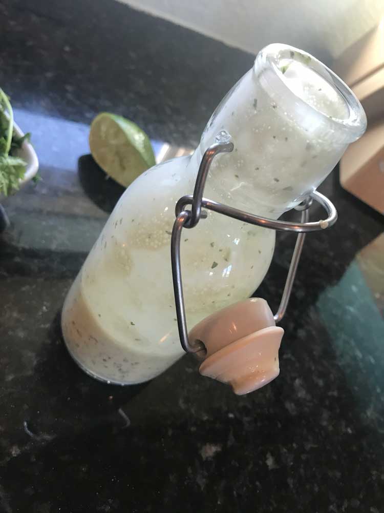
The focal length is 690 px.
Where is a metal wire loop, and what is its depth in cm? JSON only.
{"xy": [246, 218], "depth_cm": 22.3}
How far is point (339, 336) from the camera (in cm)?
41.8
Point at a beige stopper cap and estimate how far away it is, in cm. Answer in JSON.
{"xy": [240, 344], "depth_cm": 23.1}
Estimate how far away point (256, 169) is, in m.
0.24
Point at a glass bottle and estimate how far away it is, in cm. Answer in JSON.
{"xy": [218, 249], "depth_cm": 26.3}
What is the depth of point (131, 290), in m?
0.28
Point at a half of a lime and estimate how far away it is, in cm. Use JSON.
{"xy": [120, 148], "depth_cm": 40.5}
